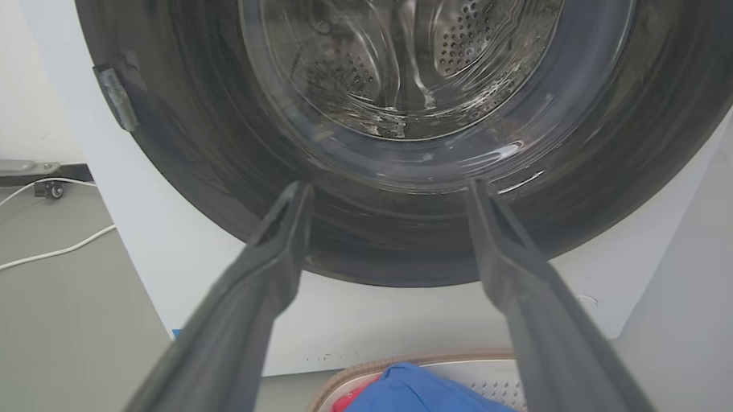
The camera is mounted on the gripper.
Operator: Depth of the door located at (205, 155) from the viewer? (Use "N/A" if it's out of view.)
Robot: 31.8 cm
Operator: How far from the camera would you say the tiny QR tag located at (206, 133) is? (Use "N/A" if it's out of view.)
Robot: N/A
Operator: Estimate, in the real 3D scene, the distance from the spot at pixel (604, 280) to the spot at pixel (164, 276).
Robot: 52.0 cm
Operator: Give the depth of the spot at pixel (229, 9) relative to the camera.
Robot: 28.2 cm
